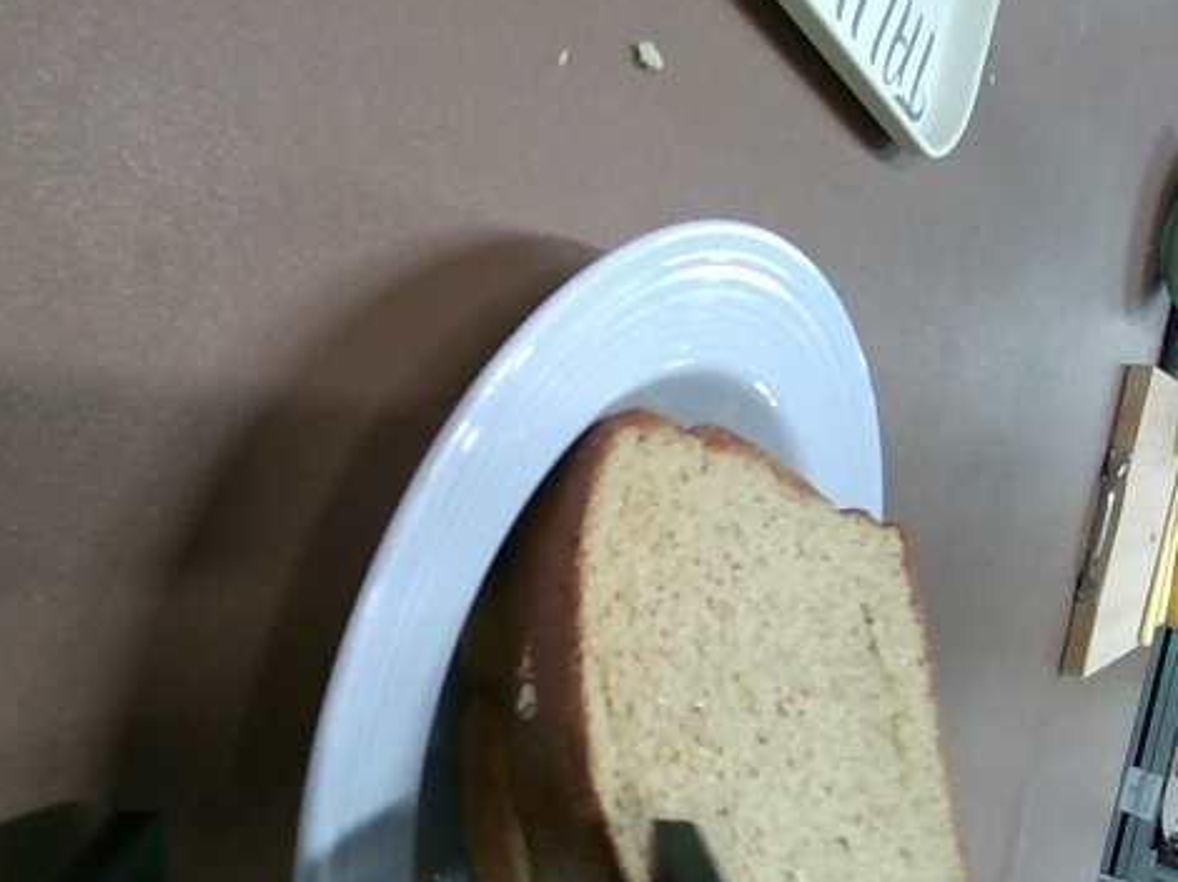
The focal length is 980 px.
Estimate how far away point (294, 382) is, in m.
0.167
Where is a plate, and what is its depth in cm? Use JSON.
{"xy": [700, 324], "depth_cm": 20.0}
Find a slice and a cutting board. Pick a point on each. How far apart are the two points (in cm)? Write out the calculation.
Slice: pixel (718, 637), depth ~ 19.4 cm
Cutting board: pixel (1141, 474), depth ~ 74.1 cm
Difference in the image plane ~ 47.3 cm
Depth difference = 74.1 - 19.4 = 54.7 cm
Total distance = sqrt(difference in the image plane**2 + depth difference**2) = sqrt(47.3**2 + 54.7**2) = 72.3 cm
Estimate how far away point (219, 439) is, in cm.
15.8
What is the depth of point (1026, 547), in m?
0.578
